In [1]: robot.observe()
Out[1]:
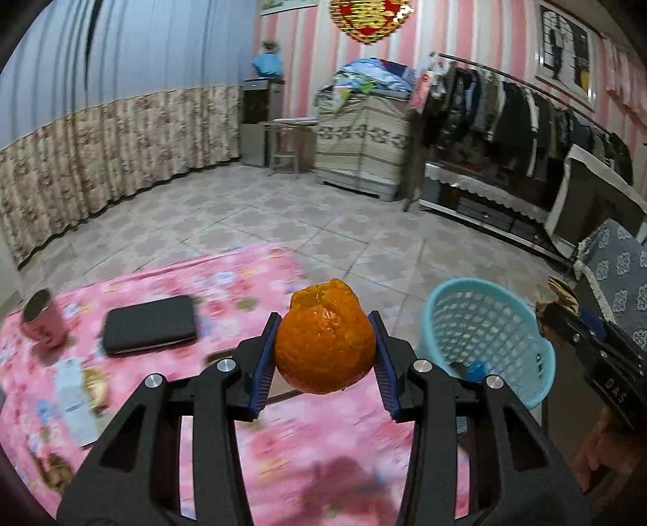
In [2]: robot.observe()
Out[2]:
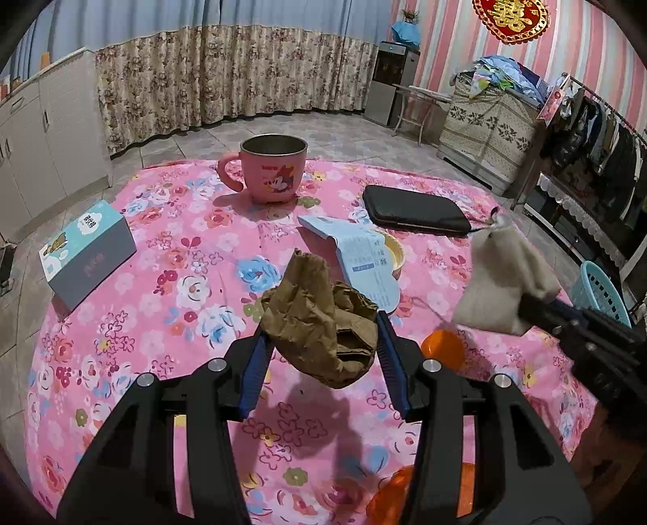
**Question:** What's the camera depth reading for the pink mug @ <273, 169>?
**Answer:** 0.253 m or so.

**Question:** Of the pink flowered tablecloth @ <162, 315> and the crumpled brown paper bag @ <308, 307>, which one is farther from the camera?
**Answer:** I'd go with the pink flowered tablecloth.

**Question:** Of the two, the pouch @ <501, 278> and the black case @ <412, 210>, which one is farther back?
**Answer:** The black case is more distant.

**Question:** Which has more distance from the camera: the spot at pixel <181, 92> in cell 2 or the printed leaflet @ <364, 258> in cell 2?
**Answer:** The spot at pixel <181, 92> in cell 2 is the farther one.

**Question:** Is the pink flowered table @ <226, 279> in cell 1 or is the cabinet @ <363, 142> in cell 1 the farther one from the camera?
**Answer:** The farther one is the cabinet.

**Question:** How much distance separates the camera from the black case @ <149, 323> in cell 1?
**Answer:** It's about 0.261 m away.

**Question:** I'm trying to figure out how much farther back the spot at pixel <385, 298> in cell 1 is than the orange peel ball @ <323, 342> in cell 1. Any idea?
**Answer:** About 0.974 m further away.

